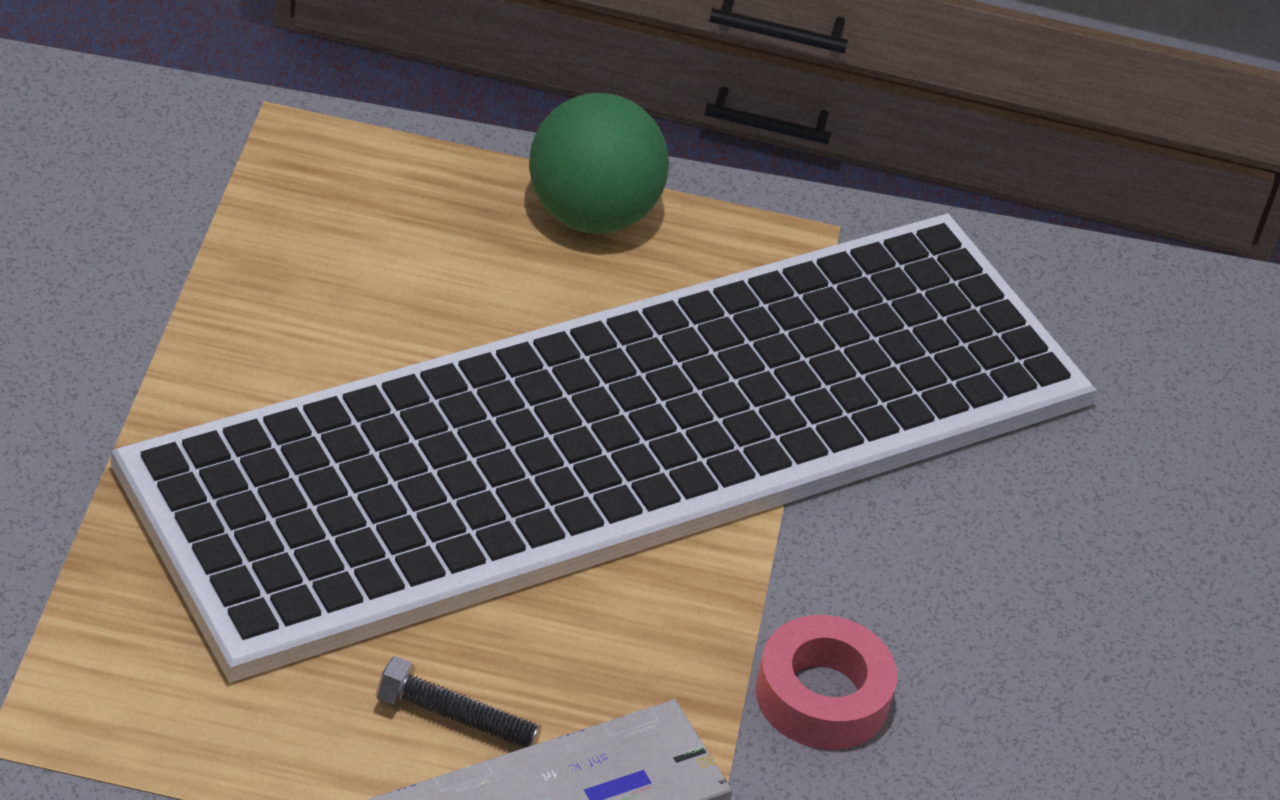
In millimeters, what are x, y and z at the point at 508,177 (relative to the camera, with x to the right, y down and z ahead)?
(-64, -109, 1474)

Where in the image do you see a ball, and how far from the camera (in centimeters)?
(599, 163), 140.5 centimeters

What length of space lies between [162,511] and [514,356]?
0.18 metres

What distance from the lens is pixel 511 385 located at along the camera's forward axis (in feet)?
4.43

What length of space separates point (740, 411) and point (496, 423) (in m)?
0.11

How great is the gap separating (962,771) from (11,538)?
41.1 centimetres

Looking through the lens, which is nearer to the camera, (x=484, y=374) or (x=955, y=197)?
(x=484, y=374)

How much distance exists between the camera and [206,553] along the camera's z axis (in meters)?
1.26

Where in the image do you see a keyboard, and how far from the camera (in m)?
(587, 441), 1.332 m

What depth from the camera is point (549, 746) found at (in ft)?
3.89

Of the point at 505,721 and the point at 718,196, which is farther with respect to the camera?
the point at 718,196

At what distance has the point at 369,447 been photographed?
4.319 feet

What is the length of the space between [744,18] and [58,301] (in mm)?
1026

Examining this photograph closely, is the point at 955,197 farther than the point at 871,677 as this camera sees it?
Yes

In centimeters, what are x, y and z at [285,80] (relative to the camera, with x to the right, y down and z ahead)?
(-30.3, -27.3, 258.2)

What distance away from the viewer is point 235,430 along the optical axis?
4.296 ft

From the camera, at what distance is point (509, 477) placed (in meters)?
1.31

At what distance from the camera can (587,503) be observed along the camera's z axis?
1306 millimetres

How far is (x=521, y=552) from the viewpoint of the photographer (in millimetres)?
1285
